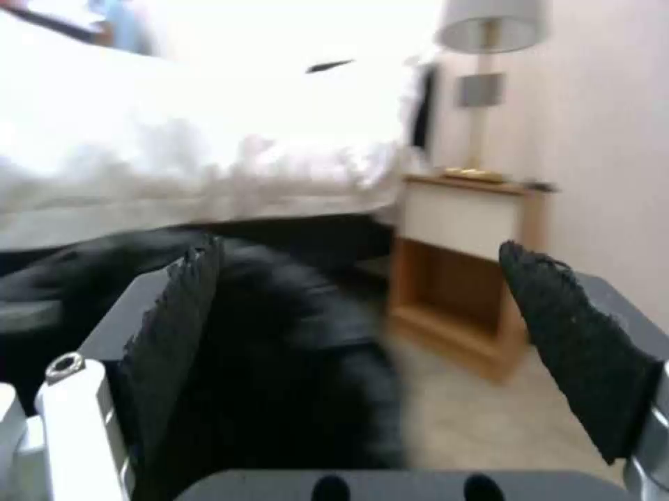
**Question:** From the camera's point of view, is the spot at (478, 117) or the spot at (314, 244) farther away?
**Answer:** spot at (478, 117)

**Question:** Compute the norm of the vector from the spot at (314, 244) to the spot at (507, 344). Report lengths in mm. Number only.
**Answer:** 622

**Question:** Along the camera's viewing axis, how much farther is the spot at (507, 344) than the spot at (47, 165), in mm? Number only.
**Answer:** 527

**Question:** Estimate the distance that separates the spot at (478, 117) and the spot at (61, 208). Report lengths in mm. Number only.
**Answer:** 1365

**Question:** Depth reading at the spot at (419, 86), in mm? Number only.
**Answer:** 1441

